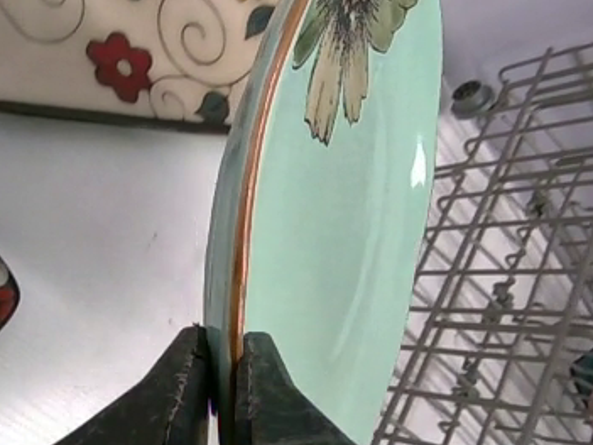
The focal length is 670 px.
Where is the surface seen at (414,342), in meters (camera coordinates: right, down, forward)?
(0.091, 0.093, 0.513)

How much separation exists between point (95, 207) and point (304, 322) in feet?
0.648

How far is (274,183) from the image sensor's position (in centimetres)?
15.5

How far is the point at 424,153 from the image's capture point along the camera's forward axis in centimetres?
22.8

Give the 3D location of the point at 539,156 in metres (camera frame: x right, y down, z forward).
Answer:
(0.207, -0.055, 0.584)

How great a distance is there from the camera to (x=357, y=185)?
7.60 inches

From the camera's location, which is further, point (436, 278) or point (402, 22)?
point (436, 278)

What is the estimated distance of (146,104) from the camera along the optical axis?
1.161ft

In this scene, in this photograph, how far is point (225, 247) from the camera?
11.9 cm

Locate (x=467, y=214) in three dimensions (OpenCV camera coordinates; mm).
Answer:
(146, -6, 585)

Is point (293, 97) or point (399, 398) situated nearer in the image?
point (293, 97)

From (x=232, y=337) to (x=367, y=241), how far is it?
0.094 metres

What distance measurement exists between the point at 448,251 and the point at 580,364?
0.710 feet

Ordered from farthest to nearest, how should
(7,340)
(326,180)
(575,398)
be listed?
(575,398) → (7,340) → (326,180)

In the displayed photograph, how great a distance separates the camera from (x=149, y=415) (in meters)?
0.090

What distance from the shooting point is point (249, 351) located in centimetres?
12.3

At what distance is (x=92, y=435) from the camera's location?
83mm

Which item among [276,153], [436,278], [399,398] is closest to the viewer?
[276,153]

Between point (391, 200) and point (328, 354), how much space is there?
0.054 metres

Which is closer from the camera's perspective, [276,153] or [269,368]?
[269,368]

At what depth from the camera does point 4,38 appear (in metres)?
0.305

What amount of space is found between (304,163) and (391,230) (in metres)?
0.061

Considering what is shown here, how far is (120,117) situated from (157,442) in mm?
281
